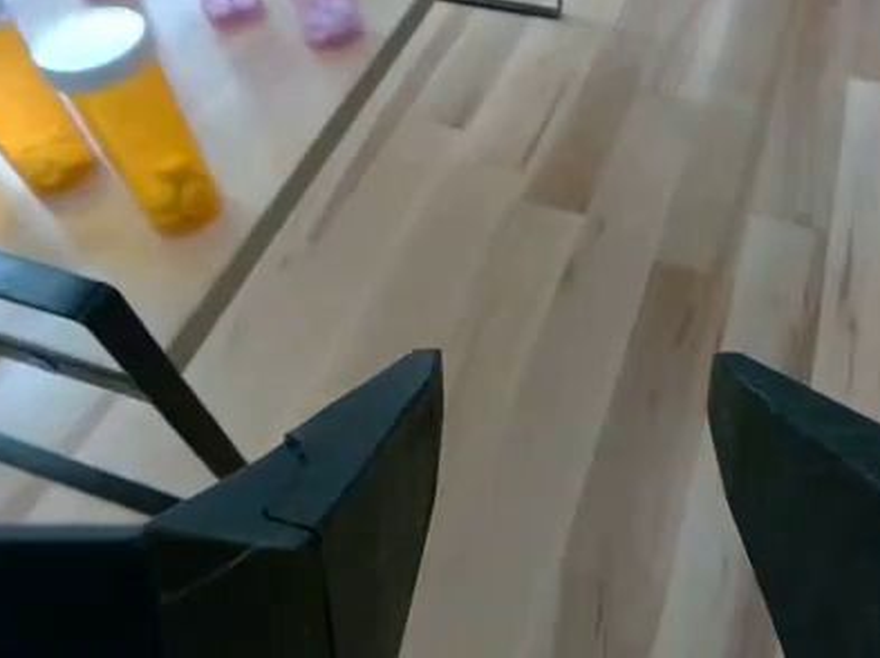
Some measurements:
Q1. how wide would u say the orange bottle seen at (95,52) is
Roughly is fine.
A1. Around 2 centimetres.

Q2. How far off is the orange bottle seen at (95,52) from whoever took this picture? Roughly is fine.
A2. Around 17 centimetres.

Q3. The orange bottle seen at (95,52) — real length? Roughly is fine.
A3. Around 7 centimetres.

